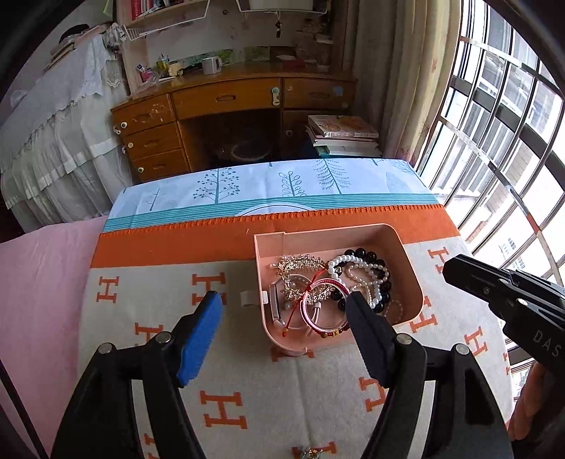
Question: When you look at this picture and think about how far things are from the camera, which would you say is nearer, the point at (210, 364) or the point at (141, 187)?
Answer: the point at (210, 364)

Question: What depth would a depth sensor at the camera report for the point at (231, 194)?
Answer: ~35.4 cm

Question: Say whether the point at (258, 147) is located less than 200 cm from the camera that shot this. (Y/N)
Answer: Y

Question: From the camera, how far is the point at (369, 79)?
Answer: ~70.1 cm

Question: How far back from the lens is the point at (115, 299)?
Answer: ~23.7 cm

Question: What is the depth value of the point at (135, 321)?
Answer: ~22.2 cm

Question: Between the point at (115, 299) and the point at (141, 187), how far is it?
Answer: ~24.7 cm

